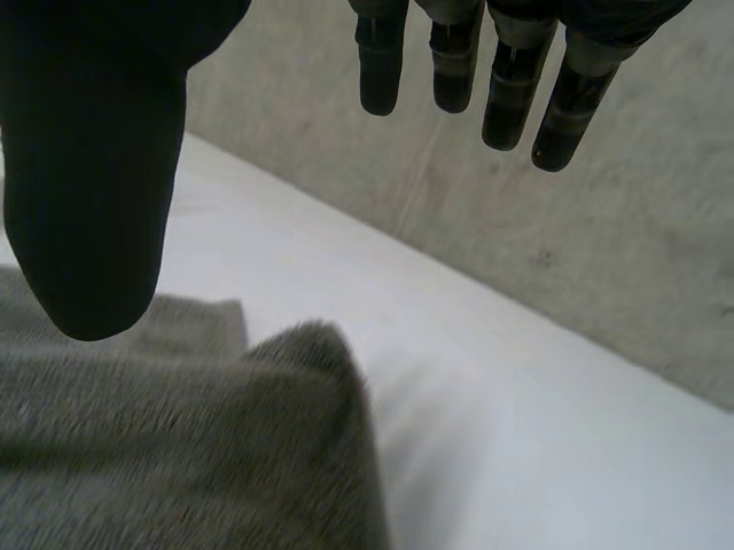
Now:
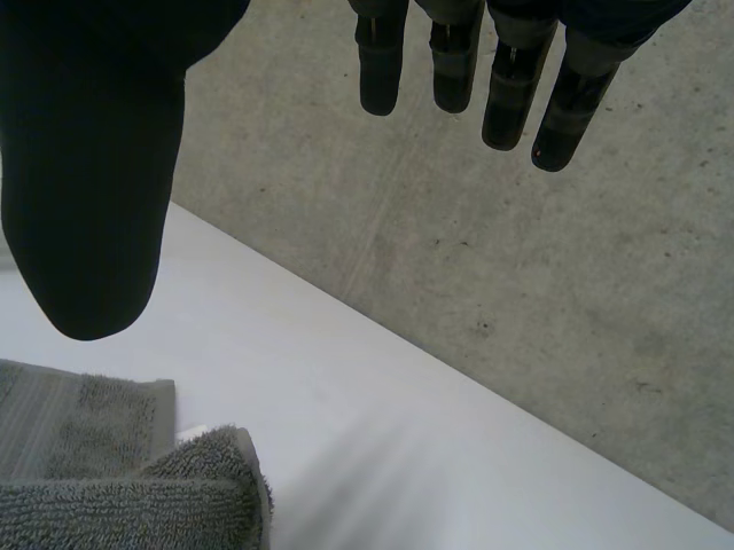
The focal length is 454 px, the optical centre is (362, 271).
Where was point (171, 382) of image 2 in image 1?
[238, 301]
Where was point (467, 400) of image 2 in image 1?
[531, 330]
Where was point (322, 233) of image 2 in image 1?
[371, 167]
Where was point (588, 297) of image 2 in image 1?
[665, 217]
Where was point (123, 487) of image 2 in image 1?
[216, 368]
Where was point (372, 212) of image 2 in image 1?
[423, 141]
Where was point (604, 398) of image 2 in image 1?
[681, 325]
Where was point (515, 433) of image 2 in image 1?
[584, 362]
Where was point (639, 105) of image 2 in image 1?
out of view
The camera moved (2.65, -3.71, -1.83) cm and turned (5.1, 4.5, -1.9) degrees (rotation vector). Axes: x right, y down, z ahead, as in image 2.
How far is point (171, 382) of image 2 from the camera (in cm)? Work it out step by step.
Match in image 1: (238, 301)
Lens distortion: small
Without the rotation = (238, 301) rotated by (-5.1, -4.5, 1.9) degrees = (196, 338)
Disparity in y = 338 - 382 = -44 px
Pixels from centre = 338 - 271 = 67 px
Depth = (focal length · move down - pixels from centre · move ahead) / disparity = (454 · (-3.71) - 67 · (-1.83)) / (-44) = (-1684.34 - (-122.61)) / (-44) = -1561.73 / (-44) = 35.5 cm
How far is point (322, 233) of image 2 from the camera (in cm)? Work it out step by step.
Match in image 1: (371, 167)
Lens distortion: small
Without the rotation = (371, 167) rotated by (-5.1, -4.5, 1.9) degrees = (338, 208)
Disparity in y = 208 - 233 = -25 px
Pixels from centre = 208 - 271 = -63 px
Depth = (focal length · move down - pixels from centre · move ahead) / disparity = (454 · (-3.71) - (-63) · (-1.83)) / (-25) = (-1684.34 - 115.29) / (-25) = -1799.63 / (-25) = 72.0 cm
